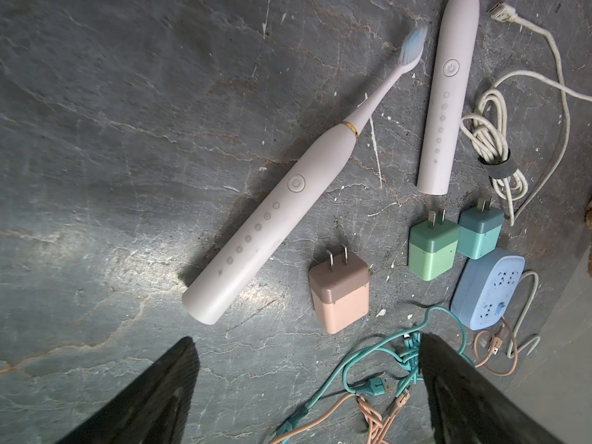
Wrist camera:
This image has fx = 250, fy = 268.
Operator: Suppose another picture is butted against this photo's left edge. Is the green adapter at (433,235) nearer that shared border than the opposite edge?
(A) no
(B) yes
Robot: (A)
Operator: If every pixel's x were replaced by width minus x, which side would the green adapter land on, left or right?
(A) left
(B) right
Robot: (A)
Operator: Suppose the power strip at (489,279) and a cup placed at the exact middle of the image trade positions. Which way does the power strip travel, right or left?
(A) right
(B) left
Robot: (B)
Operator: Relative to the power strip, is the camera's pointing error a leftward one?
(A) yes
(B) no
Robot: (A)
